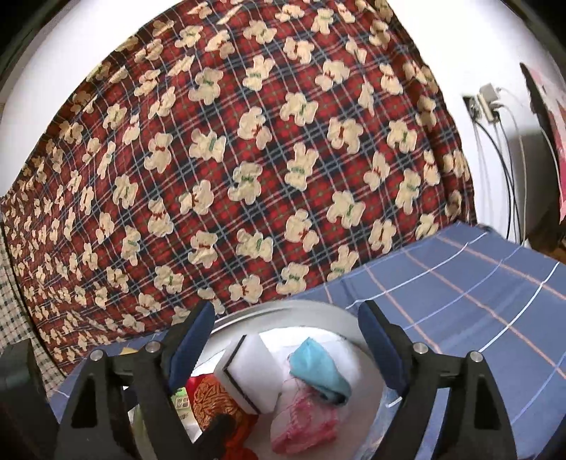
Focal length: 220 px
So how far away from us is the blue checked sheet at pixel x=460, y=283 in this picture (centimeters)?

~24.0 centimeters

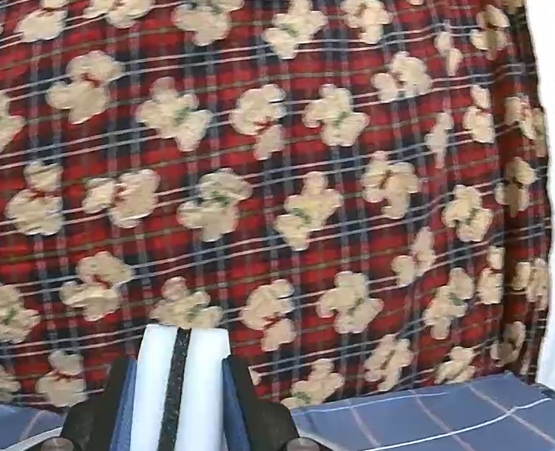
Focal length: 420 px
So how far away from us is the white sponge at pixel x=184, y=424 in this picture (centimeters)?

~9.8 centimeters

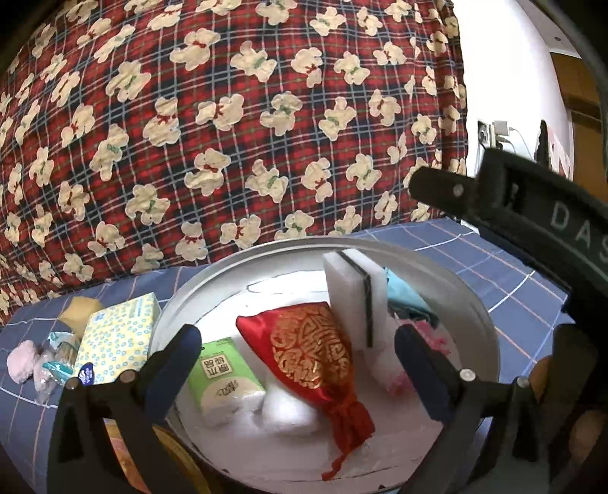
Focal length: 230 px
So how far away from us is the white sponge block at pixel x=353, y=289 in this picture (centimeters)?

~13.7 centimeters

